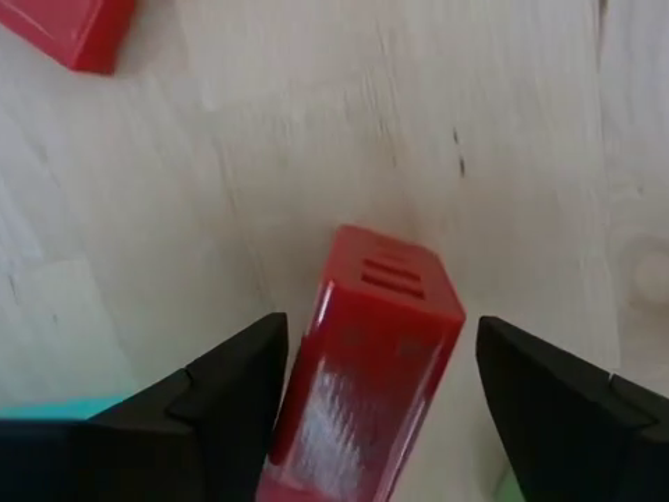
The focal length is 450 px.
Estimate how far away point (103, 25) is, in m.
0.099
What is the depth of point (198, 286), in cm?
12.8
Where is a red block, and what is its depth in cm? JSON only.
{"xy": [388, 318], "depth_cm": 7.8}
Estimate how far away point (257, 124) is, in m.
0.114
